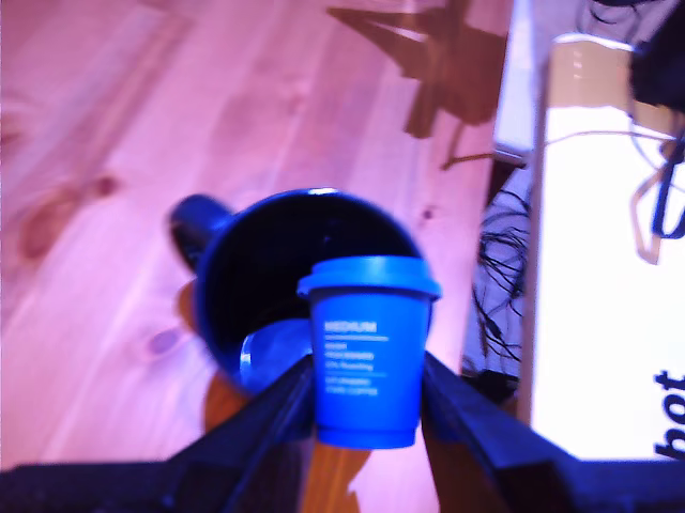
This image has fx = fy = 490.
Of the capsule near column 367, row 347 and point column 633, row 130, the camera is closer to the capsule near column 367, row 347.
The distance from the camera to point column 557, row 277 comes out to 27.5 centimeters.
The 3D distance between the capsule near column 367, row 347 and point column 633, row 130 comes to 32.0 centimeters.
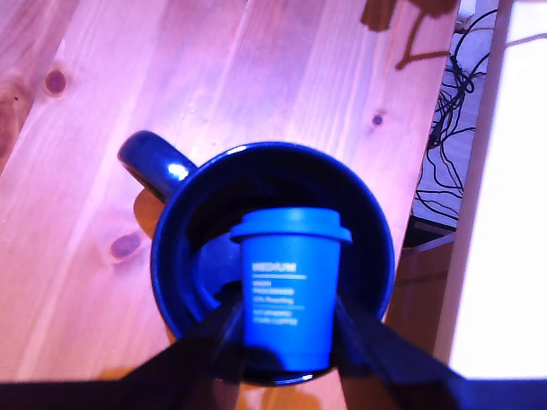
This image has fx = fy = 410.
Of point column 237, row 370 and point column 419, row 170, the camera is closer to point column 237, row 370.
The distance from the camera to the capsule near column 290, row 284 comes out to 10.4 centimeters.
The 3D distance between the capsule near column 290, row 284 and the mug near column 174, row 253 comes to 6.6 centimeters.
